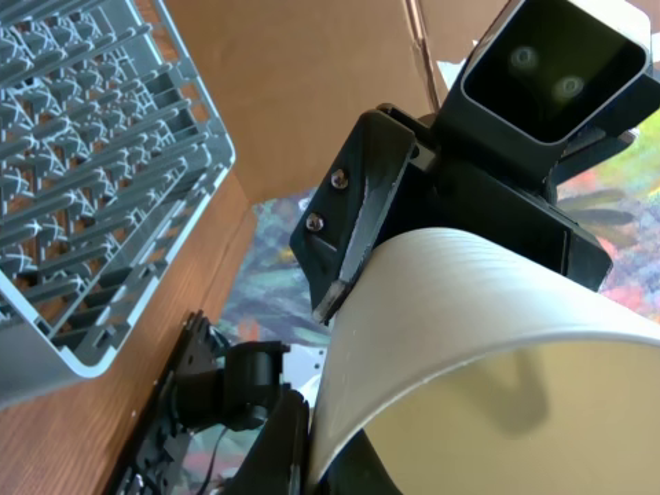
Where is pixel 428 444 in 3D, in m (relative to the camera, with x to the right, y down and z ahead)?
(0.028, 0.057, 0.130)

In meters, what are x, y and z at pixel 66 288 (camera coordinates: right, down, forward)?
(-0.241, 0.037, 0.396)

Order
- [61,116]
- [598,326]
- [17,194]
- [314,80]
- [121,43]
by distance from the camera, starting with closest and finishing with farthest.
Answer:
[598,326] < [17,194] < [61,116] < [121,43] < [314,80]

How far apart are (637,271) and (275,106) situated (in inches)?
29.59

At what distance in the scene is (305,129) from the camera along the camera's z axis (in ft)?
2.943

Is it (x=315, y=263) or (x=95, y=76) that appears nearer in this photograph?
(x=315, y=263)

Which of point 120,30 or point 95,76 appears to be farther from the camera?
point 120,30

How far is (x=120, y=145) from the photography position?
1.798 feet

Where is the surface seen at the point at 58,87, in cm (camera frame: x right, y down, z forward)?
(-30.5, -18.0, 48.6)

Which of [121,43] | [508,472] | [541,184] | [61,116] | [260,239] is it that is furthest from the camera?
[260,239]

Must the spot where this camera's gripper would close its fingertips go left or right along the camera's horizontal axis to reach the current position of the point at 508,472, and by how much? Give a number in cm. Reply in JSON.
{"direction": "right", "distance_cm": 5.4}

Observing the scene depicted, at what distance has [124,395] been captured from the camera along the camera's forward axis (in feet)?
1.573

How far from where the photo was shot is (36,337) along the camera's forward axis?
291mm

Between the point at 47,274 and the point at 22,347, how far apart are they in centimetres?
13.4

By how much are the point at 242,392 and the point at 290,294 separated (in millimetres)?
493

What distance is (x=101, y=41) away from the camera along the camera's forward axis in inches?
19.39

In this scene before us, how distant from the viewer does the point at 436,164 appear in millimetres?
180

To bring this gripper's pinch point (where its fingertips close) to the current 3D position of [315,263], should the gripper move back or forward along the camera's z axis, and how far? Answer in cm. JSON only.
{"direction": "forward", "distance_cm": 6.6}

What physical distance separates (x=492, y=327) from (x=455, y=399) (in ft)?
0.234

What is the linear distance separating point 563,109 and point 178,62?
2.026 feet

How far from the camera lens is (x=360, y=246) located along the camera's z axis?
0.438 feet

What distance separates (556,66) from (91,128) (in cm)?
51.7

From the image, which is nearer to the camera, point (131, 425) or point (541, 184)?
point (541, 184)

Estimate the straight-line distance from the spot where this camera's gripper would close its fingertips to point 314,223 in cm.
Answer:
8.5

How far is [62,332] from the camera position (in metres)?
0.386

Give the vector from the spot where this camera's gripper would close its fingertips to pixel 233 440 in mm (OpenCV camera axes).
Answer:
(-121, 216, 475)

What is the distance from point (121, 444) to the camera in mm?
456
